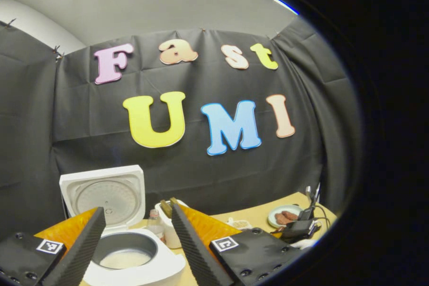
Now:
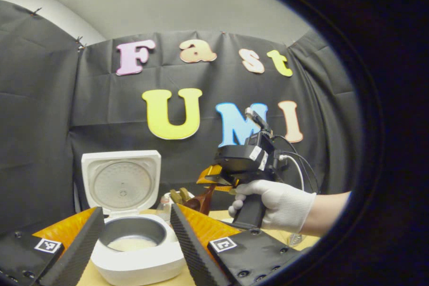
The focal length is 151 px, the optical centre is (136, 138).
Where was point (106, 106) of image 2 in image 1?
[87, 117]
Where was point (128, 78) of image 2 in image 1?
[108, 87]
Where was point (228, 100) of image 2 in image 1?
[213, 100]
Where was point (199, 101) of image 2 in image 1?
[183, 104]
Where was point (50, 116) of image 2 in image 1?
[32, 133]
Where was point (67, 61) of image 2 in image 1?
[45, 73]
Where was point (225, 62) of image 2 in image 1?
[208, 61]
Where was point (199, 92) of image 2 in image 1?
[182, 95]
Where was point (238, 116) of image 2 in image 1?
[225, 116]
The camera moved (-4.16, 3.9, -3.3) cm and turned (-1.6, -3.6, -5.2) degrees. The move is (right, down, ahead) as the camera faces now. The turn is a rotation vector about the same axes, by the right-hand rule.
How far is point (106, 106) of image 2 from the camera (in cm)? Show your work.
In image 1: (87, 117)
Lens distortion: too large to triangulate
Depth ≈ 96.5 cm
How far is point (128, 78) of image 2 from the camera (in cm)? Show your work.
In image 1: (108, 87)
Lens distortion: too large to triangulate
Depth ≈ 94.8 cm
